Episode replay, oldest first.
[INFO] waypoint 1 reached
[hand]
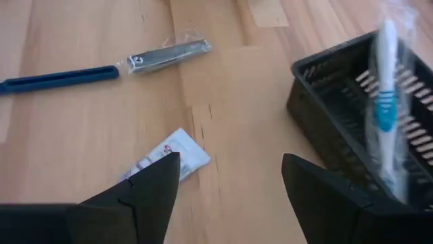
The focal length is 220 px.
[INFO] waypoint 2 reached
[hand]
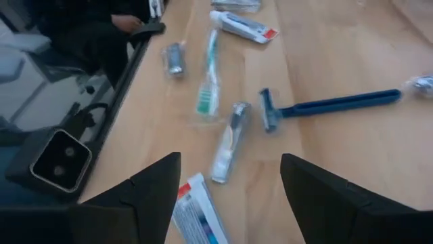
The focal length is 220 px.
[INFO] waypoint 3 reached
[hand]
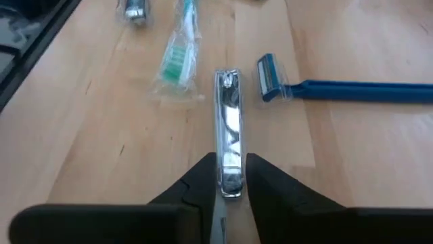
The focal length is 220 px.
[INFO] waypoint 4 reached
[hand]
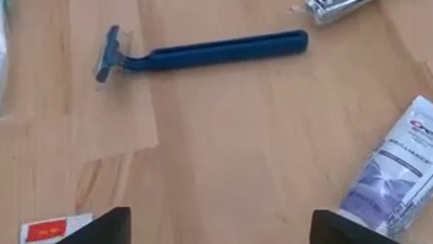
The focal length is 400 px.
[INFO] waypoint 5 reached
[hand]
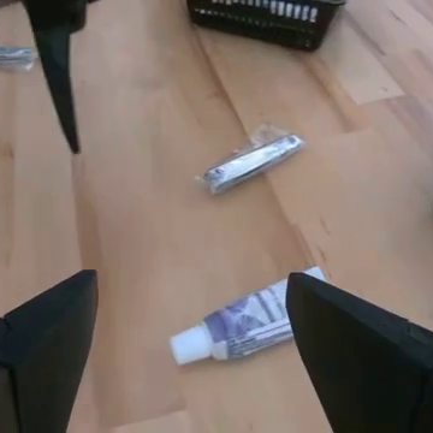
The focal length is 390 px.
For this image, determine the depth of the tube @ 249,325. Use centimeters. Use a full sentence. The tube @ 249,325 sits 20.3 centimeters from the camera.
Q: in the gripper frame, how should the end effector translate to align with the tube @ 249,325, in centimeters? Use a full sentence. The gripper is lined up with the tube @ 249,325 once it moves 3.5 centimeters right and 6.8 centimeters down.
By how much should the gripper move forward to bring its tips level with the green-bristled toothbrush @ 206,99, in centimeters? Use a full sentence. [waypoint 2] The approach depth from the fingertips to the green-bristled toothbrush @ 206,99 is about 12.0 centimeters.
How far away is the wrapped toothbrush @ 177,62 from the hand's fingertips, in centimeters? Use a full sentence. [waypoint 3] The wrapped toothbrush @ 177,62 is located 7.7 centimeters from the end effector's fingertips.
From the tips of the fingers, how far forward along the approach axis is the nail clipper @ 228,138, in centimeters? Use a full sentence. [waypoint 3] Along the gripper's pointing direction, the nail clipper @ 228,138 lies ahead of the fingertips by 1.1 centimeters.
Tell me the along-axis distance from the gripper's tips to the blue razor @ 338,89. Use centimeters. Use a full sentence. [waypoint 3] The along-axis distance from the fingertips to the blue razor @ 338,89 works out to 3.8 centimeters.
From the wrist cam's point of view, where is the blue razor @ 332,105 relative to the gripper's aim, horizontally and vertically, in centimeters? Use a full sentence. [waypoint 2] The sideways and vertical offset from the gripper's axis to the blue razor @ 332,105 is 9.1 centimeters right and 0.4 centimeters up.
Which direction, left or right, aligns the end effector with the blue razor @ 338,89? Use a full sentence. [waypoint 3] With the gripper as reference, the blue razor @ 338,89 sits to the right.
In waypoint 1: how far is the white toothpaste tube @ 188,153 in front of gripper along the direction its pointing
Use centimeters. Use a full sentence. Along the tool axis, the white toothpaste tube @ 188,153 sits beyond the tool tip by 5.8 centimeters.
